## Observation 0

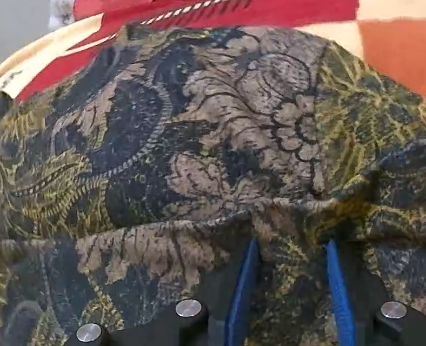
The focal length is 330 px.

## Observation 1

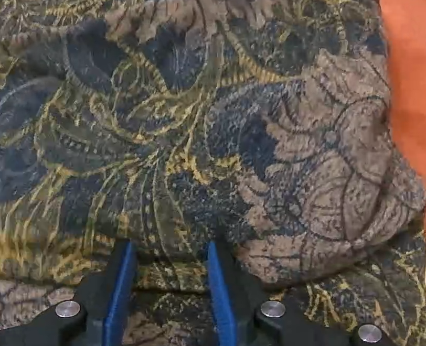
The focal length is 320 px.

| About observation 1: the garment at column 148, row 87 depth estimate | 14.5 cm |
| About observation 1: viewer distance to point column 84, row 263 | 10.9 cm |
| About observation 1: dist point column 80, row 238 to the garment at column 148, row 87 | 7.5 cm |
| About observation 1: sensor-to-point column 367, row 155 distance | 11.7 cm |
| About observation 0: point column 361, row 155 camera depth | 12.0 cm |
